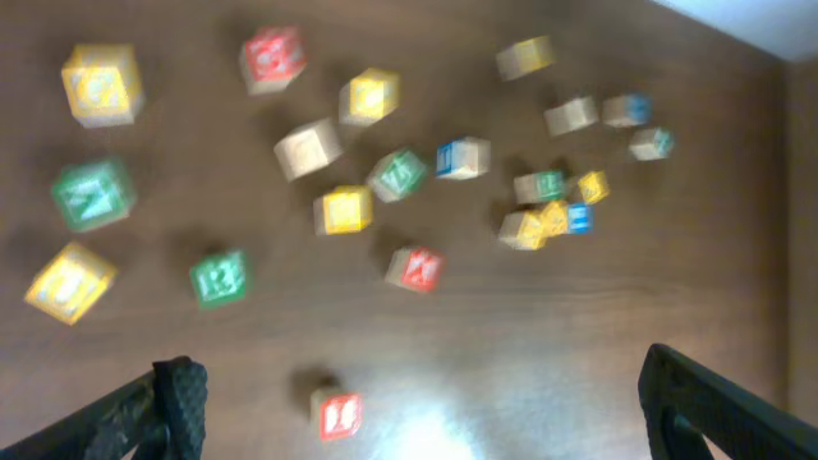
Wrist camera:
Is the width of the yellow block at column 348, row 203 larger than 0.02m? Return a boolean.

True

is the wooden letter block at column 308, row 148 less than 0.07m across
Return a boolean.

True

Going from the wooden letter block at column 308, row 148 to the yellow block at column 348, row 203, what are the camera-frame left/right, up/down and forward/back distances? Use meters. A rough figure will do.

Right by 0.03m, down by 0.04m, forward by 0.01m.

